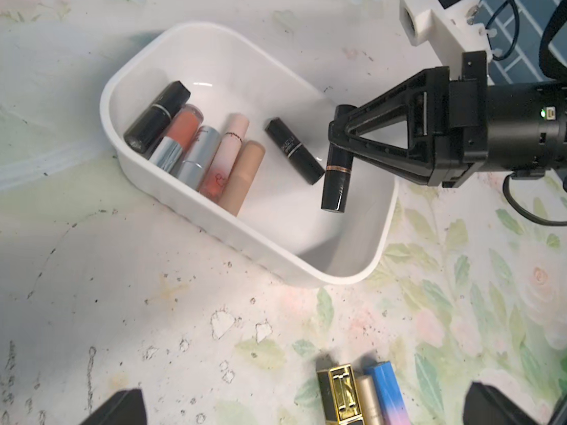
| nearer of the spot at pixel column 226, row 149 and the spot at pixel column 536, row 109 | The spot at pixel column 536, row 109 |
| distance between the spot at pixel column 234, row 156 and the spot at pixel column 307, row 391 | 0.201 m |
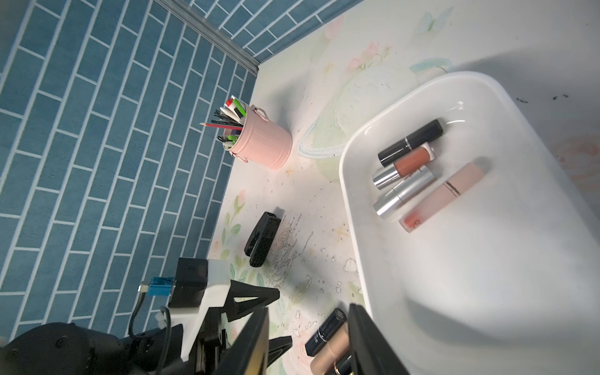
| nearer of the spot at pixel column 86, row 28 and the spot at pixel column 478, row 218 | The spot at pixel column 478, row 218 |
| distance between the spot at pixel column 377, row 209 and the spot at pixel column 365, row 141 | 0.085 m |
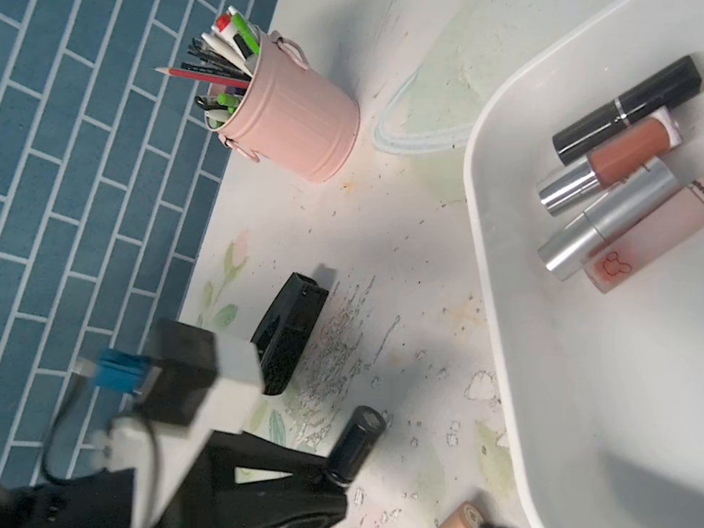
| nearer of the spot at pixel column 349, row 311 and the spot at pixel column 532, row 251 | The spot at pixel column 532, row 251 |
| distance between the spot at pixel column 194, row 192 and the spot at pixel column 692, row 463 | 0.692 m |
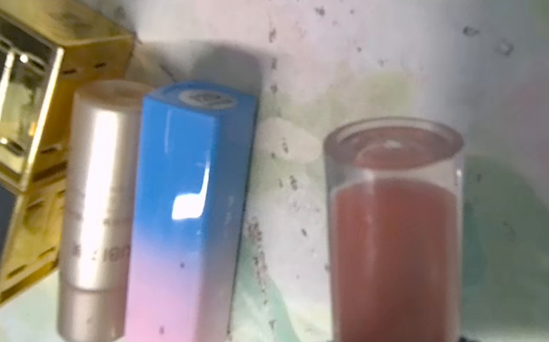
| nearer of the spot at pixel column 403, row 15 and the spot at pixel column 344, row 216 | The spot at pixel column 344, row 216 |
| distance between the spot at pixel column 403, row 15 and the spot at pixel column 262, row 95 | 0.041 m |
